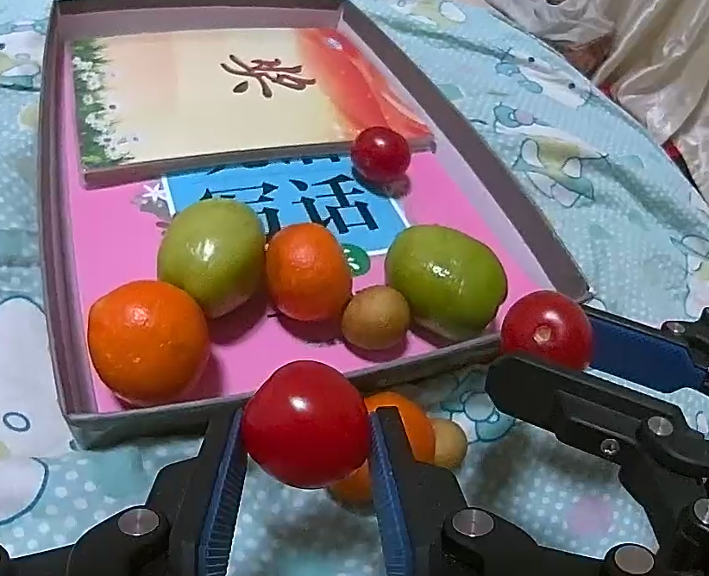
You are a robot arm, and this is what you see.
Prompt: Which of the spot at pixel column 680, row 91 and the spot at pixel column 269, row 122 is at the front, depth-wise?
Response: the spot at pixel column 269, row 122

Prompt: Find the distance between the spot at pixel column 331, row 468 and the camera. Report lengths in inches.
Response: 4.3 inches

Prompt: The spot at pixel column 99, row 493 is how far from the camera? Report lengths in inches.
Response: 5.3 inches

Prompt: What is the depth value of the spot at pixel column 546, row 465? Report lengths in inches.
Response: 8.6 inches

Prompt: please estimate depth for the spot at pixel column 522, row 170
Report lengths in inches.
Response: 13.0 inches

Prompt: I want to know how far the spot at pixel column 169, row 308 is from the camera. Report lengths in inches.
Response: 6.2 inches

